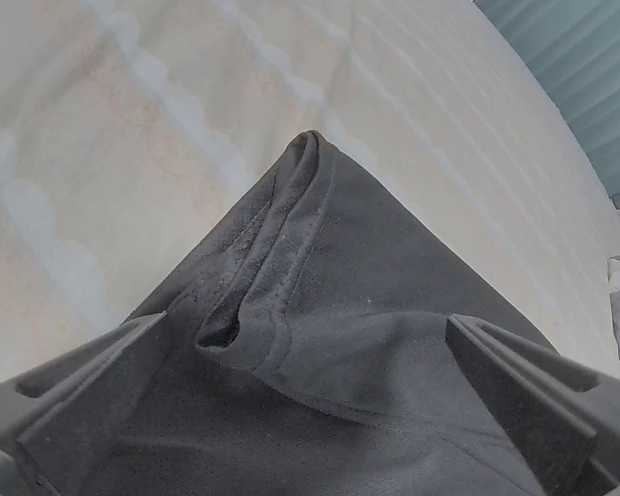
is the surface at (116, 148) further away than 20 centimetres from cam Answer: No.
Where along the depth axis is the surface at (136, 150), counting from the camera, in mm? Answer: 109 millimetres.
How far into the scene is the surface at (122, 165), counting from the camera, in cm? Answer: 10.5 centimetres.
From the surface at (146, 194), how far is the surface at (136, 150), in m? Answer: 0.020 metres.
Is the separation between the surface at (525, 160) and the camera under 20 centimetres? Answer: No.
